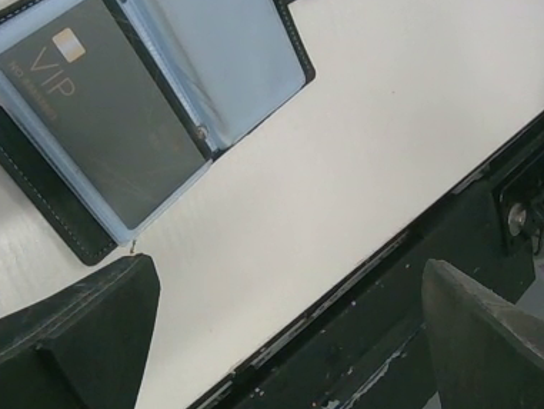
Which one is farther, camera-wise: the point at column 407, row 321 or the point at column 73, row 311?
the point at column 407, row 321
How far is the point at column 441, row 37 located from the point at column 73, row 311?
34.7 cm
The point at column 90, row 0 closer than 10 cm to the lens? True or false?
false
what is distance of the point at column 356, row 336 to the camera
37.4 cm
